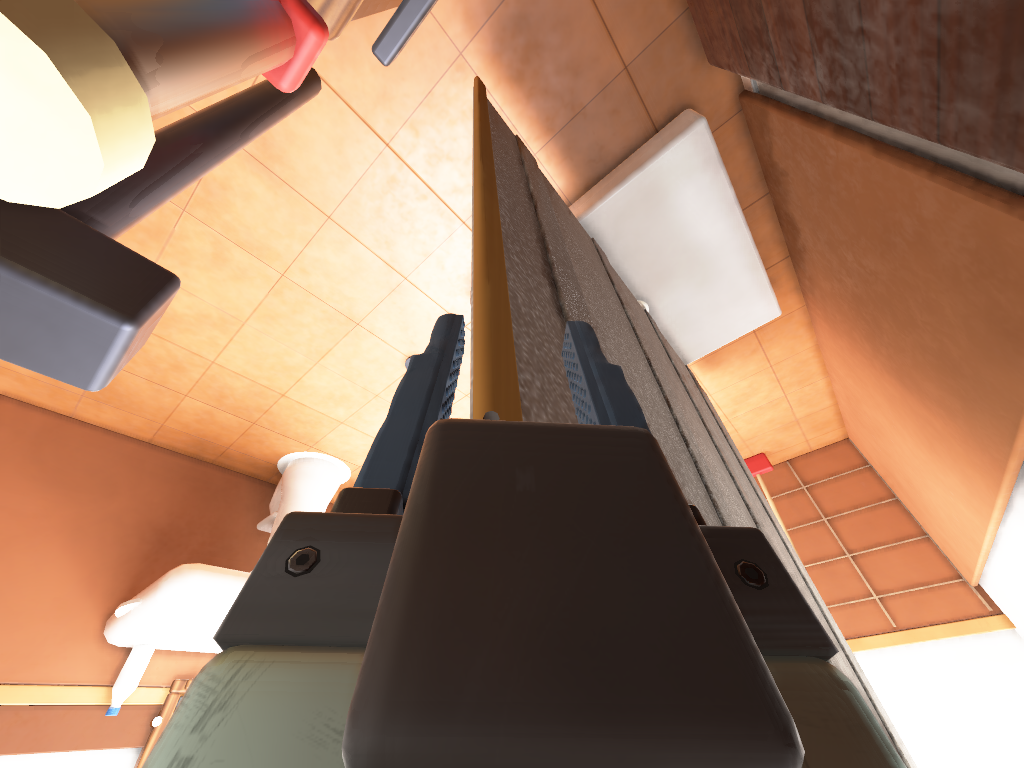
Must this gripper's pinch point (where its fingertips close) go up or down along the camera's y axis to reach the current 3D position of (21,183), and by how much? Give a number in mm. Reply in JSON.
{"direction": "up", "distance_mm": 36}

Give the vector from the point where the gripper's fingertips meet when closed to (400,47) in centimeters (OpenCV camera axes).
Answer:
(-11.0, -30.8, 20.4)

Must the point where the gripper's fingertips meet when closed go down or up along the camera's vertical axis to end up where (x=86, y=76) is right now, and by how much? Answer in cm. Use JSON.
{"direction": "up", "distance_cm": 5.8}

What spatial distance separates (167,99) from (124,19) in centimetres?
2.1

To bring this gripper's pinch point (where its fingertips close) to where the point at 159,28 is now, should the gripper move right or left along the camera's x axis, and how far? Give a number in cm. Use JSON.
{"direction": "left", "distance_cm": 12.7}

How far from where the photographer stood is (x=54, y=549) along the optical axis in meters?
1.697

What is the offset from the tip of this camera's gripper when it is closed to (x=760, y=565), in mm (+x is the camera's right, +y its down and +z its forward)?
(38, 50, -108)

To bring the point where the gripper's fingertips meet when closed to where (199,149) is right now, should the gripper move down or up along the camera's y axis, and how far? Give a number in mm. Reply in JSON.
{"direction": "up", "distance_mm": 130}

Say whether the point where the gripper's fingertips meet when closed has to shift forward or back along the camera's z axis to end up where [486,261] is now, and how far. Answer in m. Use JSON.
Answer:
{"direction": "forward", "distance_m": 0.159}

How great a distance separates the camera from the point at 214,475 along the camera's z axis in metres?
2.309

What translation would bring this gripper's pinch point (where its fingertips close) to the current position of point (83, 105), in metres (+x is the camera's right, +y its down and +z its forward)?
(-0.111, -0.050, -0.070)

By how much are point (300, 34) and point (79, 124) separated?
0.200 metres

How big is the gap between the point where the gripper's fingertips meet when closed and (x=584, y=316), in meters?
0.400

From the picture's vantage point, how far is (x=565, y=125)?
1.171m

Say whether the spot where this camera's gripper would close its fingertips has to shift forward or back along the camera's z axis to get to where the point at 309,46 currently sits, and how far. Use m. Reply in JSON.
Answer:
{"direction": "forward", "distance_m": 0.072}

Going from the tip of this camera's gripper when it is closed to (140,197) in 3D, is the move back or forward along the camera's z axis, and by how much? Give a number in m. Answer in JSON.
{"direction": "forward", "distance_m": 0.034}

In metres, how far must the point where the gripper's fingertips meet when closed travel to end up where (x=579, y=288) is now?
0.489

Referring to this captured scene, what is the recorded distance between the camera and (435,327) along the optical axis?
14.9 centimetres

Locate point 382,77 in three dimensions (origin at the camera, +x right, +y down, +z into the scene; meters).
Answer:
(-0.362, -0.856, 1.058)
